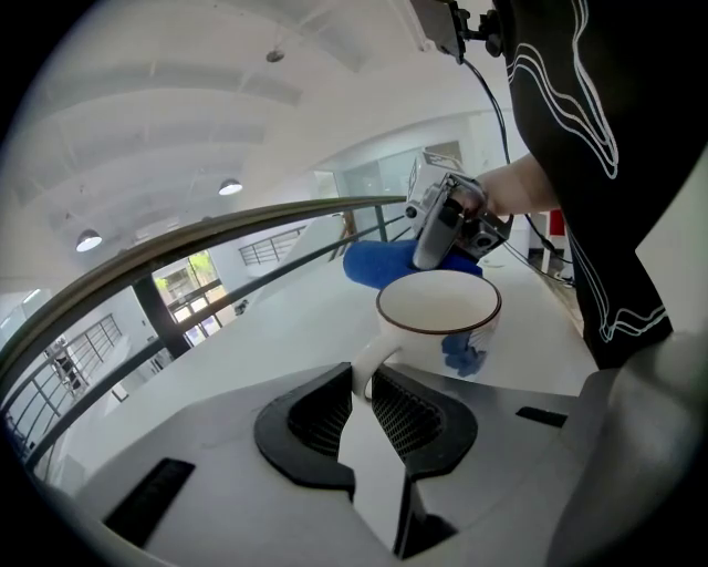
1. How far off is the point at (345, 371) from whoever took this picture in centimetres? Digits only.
8.9
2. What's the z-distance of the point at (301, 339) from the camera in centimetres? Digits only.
24.0
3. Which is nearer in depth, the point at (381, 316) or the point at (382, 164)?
point at (381, 316)
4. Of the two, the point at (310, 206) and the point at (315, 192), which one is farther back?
point at (315, 192)
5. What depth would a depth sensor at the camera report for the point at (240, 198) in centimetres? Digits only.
397.9
